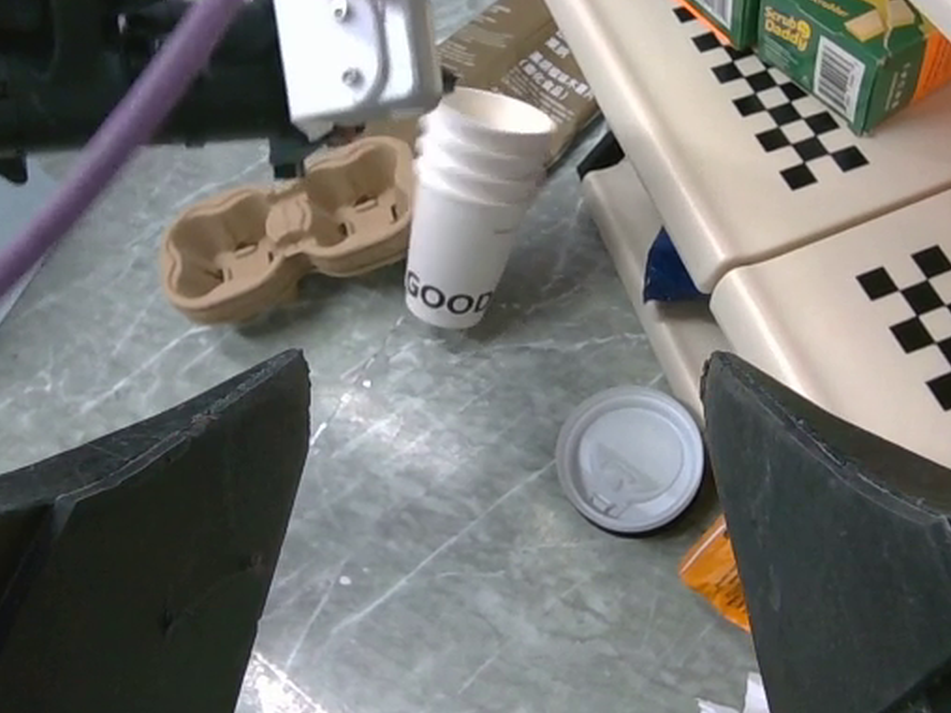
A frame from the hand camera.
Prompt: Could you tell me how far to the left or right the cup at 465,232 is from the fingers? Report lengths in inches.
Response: Left by 1.6 inches.

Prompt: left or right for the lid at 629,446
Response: Right.

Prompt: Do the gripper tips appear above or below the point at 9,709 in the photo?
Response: Above.

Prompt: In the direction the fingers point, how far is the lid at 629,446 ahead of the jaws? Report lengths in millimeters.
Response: 140 millimeters.

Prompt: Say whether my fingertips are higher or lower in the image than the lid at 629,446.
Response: Higher.

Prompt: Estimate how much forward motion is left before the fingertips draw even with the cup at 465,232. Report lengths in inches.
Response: 9.5 inches.

